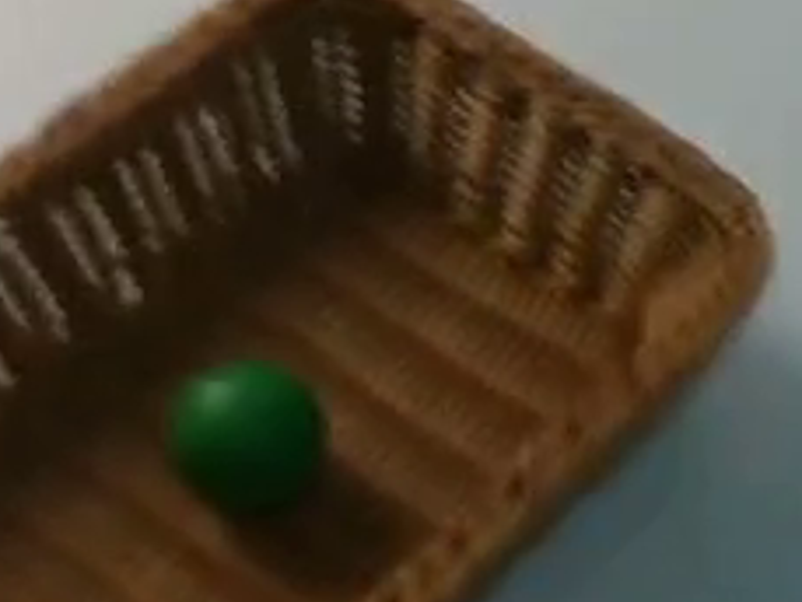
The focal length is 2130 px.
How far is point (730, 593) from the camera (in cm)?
62.3
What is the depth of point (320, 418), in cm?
61.5
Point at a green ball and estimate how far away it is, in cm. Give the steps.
Position in the image: (243, 418)
Edge pixels: (169, 437), (323, 437)
Apparent size = 323 - 169 = 154 px
True size ~ 4.3 cm
Depth = focal length * true size / apparent size = 2130 * 4.3 / 154 = 59.5 cm
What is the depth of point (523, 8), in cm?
74.8
